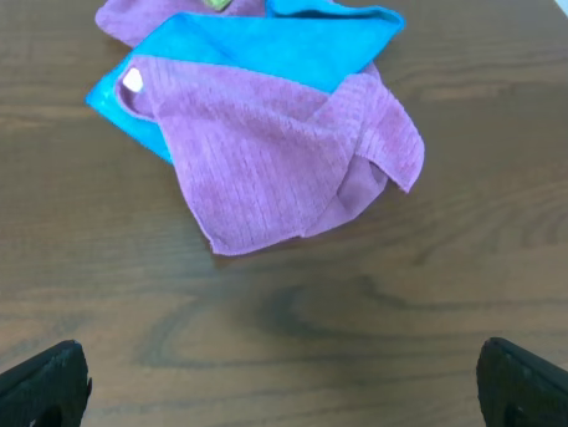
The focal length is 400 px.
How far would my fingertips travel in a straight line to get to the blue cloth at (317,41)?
360 mm
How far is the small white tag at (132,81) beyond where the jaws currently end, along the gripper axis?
312 mm
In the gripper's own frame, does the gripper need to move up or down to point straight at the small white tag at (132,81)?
up
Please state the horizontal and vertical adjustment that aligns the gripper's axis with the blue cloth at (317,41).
right by 37 mm, then up by 68 mm
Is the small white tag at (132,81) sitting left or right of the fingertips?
left
